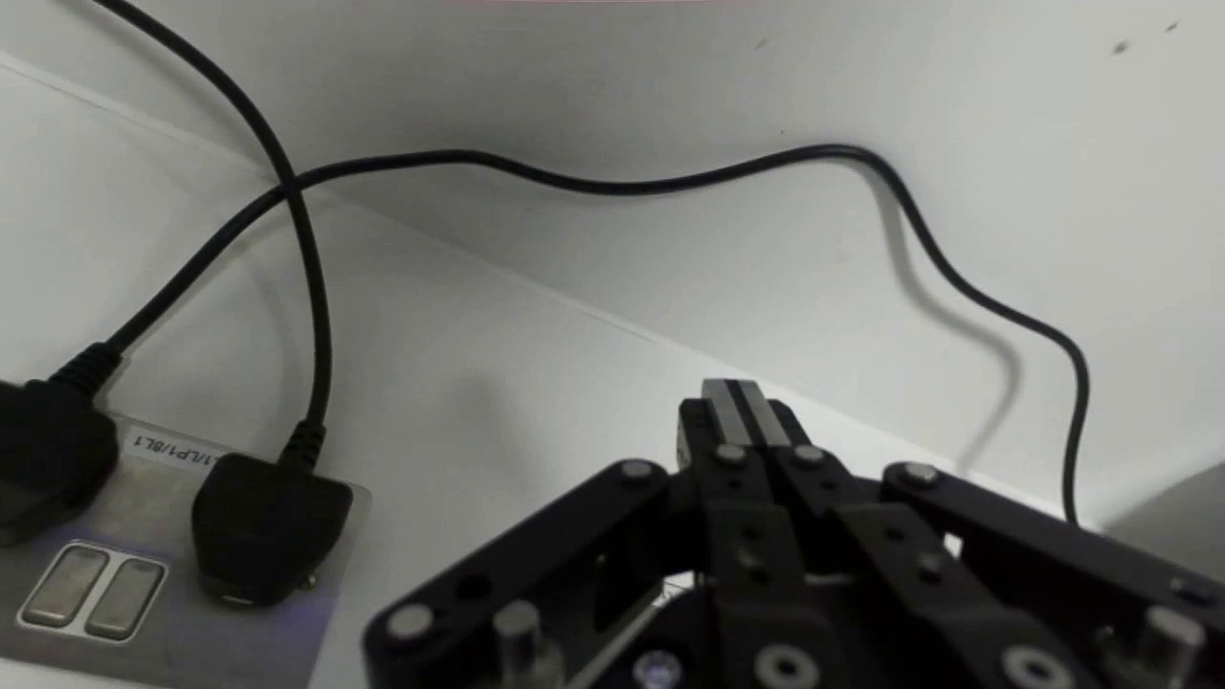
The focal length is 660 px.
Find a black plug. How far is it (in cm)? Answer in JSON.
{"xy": [270, 510], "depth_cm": 23.3}
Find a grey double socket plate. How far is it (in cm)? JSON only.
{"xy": [142, 633], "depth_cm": 21.4}
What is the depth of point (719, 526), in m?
0.10
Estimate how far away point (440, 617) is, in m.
0.09
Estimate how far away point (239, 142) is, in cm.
34.5
